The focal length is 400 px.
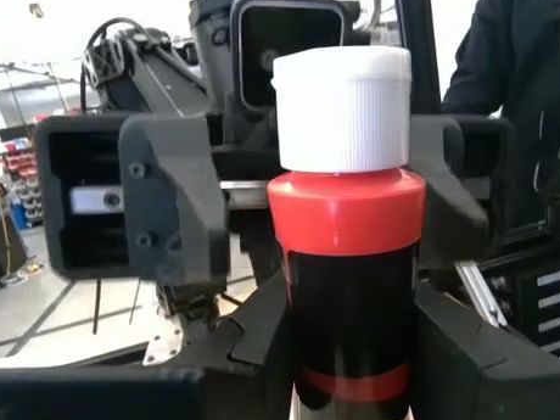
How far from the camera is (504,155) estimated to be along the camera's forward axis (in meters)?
0.161

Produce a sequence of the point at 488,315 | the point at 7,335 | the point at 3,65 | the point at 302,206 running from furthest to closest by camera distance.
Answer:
1. the point at 3,65
2. the point at 7,335
3. the point at 488,315
4. the point at 302,206

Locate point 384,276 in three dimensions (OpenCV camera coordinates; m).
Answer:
(0.020, 0.013, 0.074)

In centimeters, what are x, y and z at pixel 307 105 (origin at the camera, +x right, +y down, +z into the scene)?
(0.5, -1.9, 7.1)

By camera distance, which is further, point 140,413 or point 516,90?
point 516,90

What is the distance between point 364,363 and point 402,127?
4.7 centimetres

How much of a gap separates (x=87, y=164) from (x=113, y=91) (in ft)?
1.097

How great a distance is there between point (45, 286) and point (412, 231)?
4055mm

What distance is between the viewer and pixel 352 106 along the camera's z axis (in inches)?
2.71

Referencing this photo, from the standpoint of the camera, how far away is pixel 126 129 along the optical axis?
0.435ft

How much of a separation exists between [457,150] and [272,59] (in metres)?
0.084

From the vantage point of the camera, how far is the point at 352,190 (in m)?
0.070

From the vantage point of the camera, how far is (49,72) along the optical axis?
4.383m

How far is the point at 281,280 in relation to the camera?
9.5 cm

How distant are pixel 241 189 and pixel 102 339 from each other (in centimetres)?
60.7

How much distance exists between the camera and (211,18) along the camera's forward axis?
21.8 centimetres

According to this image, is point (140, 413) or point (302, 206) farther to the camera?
point (302, 206)

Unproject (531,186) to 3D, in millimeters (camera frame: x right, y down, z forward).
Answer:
(447, -41, 667)

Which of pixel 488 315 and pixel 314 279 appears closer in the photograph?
pixel 314 279

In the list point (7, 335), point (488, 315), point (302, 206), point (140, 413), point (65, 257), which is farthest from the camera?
point (7, 335)

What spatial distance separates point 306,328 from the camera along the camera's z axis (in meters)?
0.081

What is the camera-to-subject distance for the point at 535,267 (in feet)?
1.906

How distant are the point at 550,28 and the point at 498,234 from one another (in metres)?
0.579
